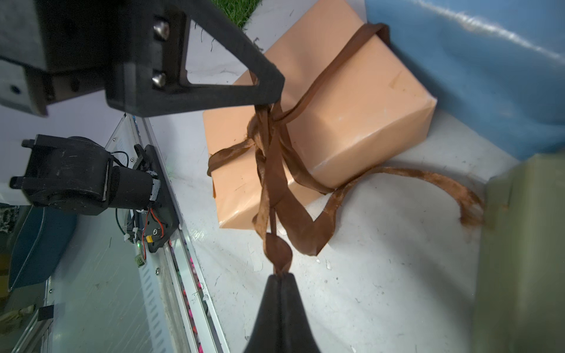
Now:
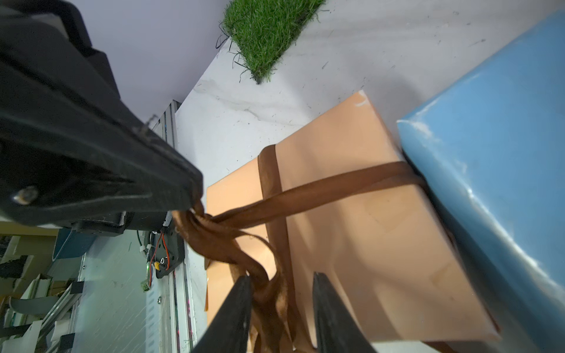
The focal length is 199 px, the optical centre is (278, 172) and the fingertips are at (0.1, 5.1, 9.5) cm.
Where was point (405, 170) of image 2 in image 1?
[369, 28]
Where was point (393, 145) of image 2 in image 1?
[358, 16]
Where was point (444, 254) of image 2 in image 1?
[397, 66]
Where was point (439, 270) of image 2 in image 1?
[394, 77]
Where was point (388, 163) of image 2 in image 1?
[358, 29]
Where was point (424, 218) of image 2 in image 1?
[381, 52]
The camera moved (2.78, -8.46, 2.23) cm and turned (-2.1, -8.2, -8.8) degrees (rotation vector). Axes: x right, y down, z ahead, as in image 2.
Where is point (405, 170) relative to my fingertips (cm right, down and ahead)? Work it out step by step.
In image 1: (369, 28)
Lens distortion: small, but non-square pixels can throw off triangulation
Estimated depth ≈ 10.3 cm
Right of the camera = (x - centre x) × depth / focal length = (405 - 278) × 10.3 / 199 = 6.6 cm
Down from the camera = (y - centre y) × depth / focal length = (170 - 172) × 10.3 / 199 = -0.1 cm
From the fingertips = (right, down, depth) - fingertips = (6.6, -0.1, 10.3) - (0.1, 5.1, 9.5) = (6.5, -5.2, 0.8) cm
Between the fingers? no
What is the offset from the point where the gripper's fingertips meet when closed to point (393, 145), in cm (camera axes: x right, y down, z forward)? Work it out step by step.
In image 1: (358, 16)
Lens distortion: small, but non-square pixels can throw off triangulation
Estimated depth ≈ 11.1 cm
Right of the camera = (x - centre x) × depth / focal length = (393 - 278) × 11.1 / 199 = 6.4 cm
Down from the camera = (y - centre y) × depth / focal length = (145 - 172) × 11.1 / 199 = -1.5 cm
From the fingertips = (right, down, depth) - fingertips = (6.4, -1.5, 11.1) - (0.1, 5.1, 9.5) = (6.3, -6.6, 1.6) cm
Between the fingers? no
